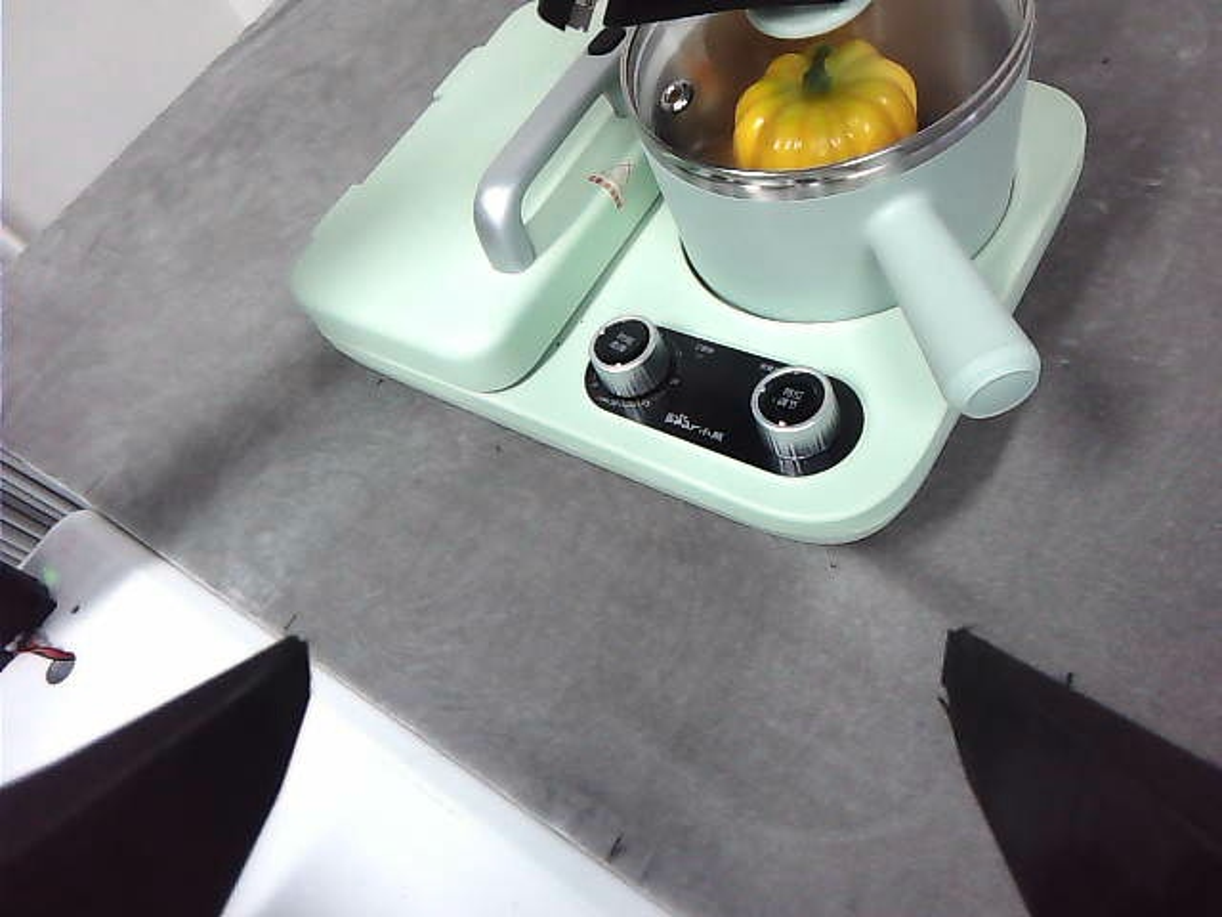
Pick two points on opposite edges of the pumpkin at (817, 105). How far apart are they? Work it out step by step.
Actual size ~ 7.9 cm
Edge pixels: (734, 117), (916, 91)
Apparent size = sqrt((916 - 734)**2 + (117 - 91)**2) = 184 px
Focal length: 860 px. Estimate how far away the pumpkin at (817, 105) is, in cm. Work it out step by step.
Depth = focal length * actual size / apparent size = 860 * 7.9 / 184 = 36.9 cm
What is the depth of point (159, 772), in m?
0.089
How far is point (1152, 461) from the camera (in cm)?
35.7
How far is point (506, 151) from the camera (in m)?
0.401
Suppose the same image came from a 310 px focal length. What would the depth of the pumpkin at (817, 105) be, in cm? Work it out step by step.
Depth = focal length * actual size / apparent size = 310 * 7.9 / 184 = 13.3 cm
